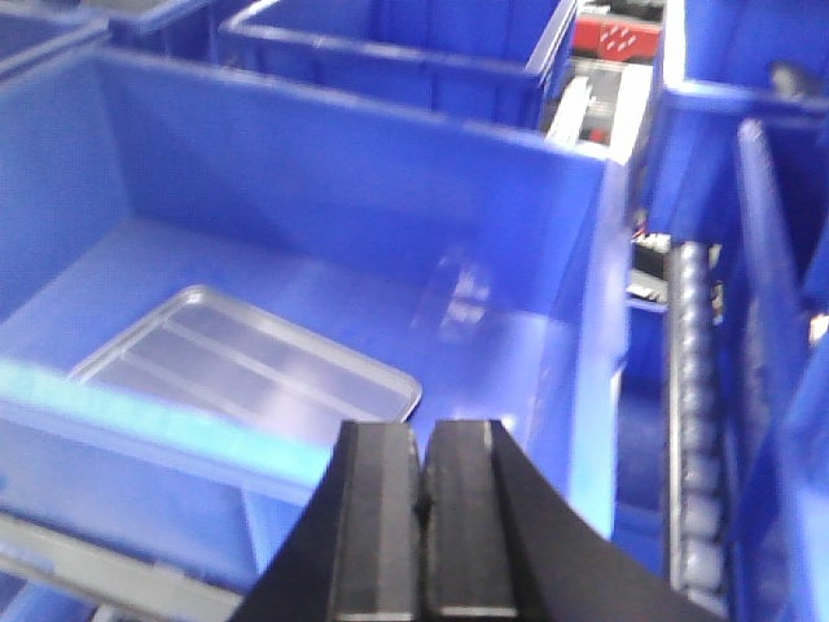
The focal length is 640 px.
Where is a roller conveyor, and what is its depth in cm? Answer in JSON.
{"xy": [693, 426], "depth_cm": 49.9}
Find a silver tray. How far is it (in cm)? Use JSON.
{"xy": [246, 369], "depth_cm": 49.7}
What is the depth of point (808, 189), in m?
0.546
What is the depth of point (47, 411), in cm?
27.5
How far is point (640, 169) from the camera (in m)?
0.686
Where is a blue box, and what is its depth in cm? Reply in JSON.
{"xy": [389, 143], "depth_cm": 51.9}
